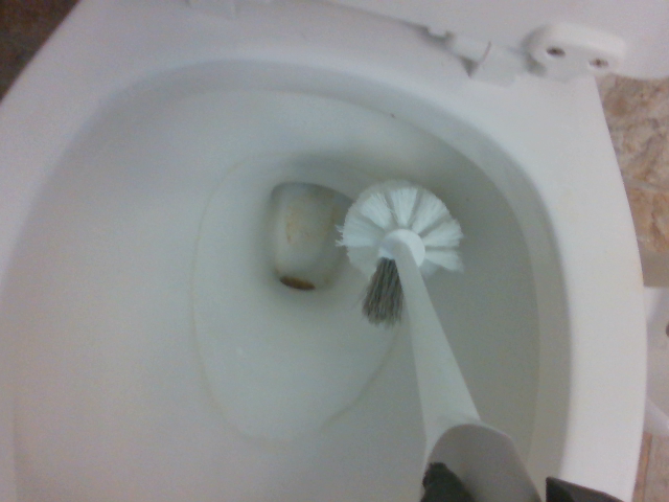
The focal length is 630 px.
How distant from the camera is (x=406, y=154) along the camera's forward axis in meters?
0.414

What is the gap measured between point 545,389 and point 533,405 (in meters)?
0.012

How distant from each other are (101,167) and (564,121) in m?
0.243

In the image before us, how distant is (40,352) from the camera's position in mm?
341

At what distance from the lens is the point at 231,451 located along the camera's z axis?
44.5 centimetres

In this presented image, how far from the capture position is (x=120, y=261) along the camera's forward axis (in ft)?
1.330

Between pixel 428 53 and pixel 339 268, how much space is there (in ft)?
0.868

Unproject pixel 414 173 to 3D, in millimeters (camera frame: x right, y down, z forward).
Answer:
(53, -48, 427)

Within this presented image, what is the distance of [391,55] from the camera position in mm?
316

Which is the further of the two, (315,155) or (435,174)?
(315,155)

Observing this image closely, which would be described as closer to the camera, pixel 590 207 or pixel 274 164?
pixel 590 207

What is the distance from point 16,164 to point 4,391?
109 mm

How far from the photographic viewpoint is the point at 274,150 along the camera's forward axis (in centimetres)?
45.6

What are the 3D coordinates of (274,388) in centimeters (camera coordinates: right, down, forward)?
(-4.6, 10.7, 47.0)

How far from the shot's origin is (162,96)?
33.6 cm

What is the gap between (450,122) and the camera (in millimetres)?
328

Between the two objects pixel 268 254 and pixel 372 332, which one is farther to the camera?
pixel 268 254

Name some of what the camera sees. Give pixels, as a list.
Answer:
- brush (401, 224)
